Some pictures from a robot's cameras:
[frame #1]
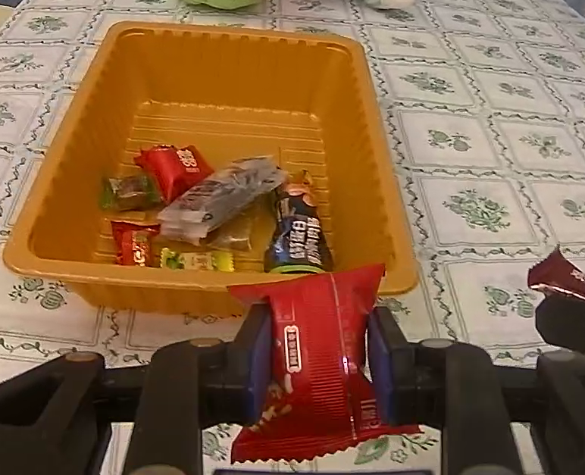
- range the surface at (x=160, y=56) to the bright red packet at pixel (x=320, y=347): 374 millimeters.
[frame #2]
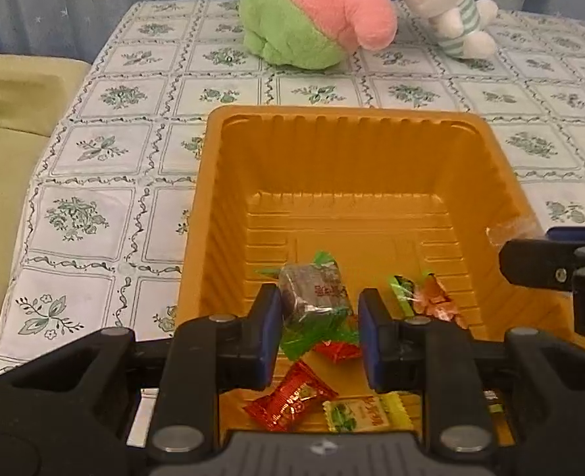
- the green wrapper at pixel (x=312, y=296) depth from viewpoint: 153 millimeters.
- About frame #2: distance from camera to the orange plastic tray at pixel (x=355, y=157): 368 millimeters.
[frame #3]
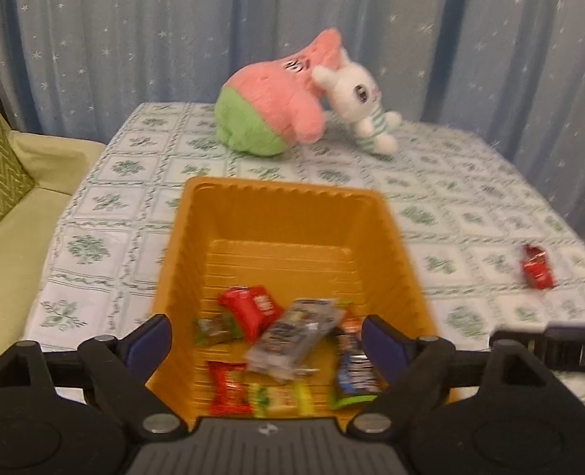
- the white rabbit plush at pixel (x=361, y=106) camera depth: 528 millimeters.
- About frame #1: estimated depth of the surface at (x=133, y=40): 435 millimeters.
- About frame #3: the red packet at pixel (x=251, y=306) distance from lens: 287 millimeters.
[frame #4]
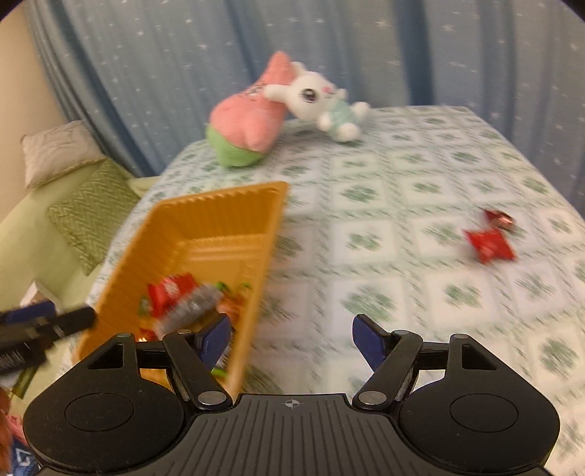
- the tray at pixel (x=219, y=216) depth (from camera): 362 millimeters.
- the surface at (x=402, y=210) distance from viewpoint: 330 millimeters.
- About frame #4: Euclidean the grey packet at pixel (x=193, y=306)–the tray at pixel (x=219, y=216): 140 millimeters.
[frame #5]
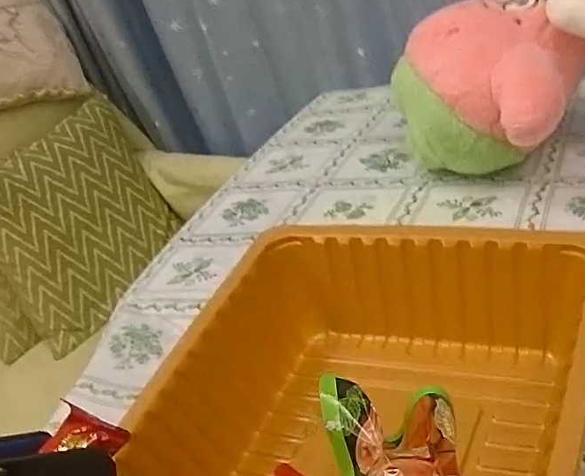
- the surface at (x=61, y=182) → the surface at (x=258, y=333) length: 917 millimeters.
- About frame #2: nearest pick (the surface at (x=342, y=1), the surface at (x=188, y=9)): The surface at (x=342, y=1).
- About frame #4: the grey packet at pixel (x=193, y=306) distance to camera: 270 millimeters.
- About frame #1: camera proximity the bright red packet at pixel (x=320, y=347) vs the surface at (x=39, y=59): The bright red packet at pixel (x=320, y=347).
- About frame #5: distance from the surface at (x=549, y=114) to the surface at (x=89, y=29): 1170 millimeters.
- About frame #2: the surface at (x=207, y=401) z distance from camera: 75 millimeters.
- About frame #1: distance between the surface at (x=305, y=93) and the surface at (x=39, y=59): 266 millimeters.
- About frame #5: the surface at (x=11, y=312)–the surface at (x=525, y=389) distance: 1077 millimeters.
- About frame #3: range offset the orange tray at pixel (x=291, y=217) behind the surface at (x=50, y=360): 306 millimeters.
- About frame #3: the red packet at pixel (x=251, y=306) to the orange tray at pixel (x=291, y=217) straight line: 129 millimeters.
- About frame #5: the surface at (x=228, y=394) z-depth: 354 millimeters.
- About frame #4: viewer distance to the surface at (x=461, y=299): 233 millimeters.
